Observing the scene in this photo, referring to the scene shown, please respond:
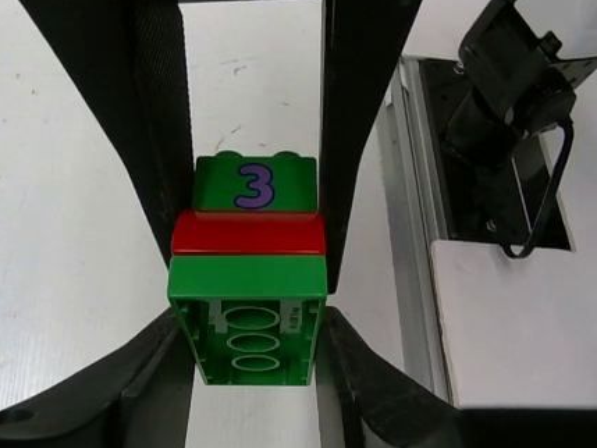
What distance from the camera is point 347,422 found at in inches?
3.29

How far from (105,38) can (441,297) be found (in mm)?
376

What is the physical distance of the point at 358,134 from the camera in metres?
0.112

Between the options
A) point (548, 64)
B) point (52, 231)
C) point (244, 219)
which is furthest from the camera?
point (52, 231)

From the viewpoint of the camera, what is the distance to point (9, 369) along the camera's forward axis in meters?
0.346

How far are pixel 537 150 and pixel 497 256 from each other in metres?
0.128

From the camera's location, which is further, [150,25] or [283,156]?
[283,156]

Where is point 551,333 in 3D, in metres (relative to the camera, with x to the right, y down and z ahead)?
(0.201, 0.087, 0.435)

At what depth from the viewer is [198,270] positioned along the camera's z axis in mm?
112

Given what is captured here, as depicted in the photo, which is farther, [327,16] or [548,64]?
[548,64]

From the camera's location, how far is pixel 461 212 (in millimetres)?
471

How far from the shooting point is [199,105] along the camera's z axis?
480 millimetres

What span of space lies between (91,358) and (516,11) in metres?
0.371

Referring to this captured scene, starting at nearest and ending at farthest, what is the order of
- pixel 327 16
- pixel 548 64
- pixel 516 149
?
pixel 327 16, pixel 548 64, pixel 516 149

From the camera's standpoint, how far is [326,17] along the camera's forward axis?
10.0 cm

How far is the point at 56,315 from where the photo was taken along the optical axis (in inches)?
14.50

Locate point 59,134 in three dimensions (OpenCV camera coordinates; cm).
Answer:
(-19.4, -7.3, 43.9)

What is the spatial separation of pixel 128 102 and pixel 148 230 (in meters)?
0.321

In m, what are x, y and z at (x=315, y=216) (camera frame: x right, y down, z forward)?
(0.004, -0.002, 0.124)

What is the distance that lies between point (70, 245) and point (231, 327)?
0.305 meters

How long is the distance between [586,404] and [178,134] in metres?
0.407

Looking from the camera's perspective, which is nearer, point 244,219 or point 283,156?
point 244,219

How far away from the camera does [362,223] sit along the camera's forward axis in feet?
1.488
